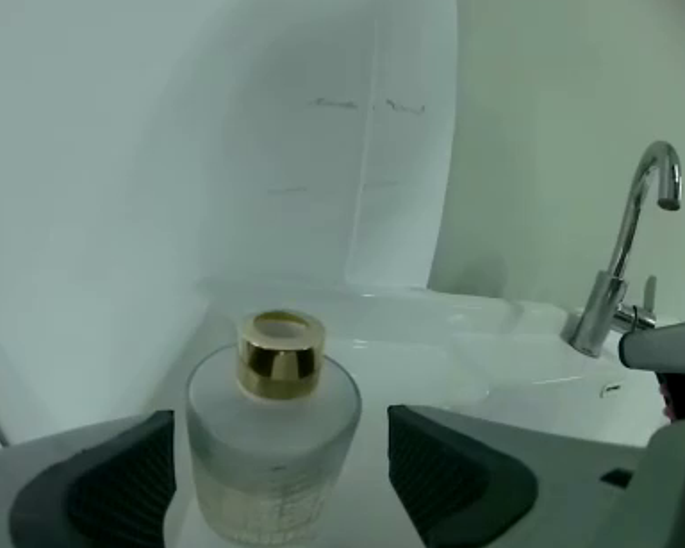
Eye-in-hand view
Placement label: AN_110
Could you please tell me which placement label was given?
The placement label is AN_110.
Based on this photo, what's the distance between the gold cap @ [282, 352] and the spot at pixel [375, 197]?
9.4 in
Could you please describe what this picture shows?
A translucent bottle with a shiny gold collar stands between two black-padded gripper fingers, with a white sink and a chrome faucet nearby.
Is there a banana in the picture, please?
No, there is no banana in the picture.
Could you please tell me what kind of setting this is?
It is a white sink area next to a pale wall.
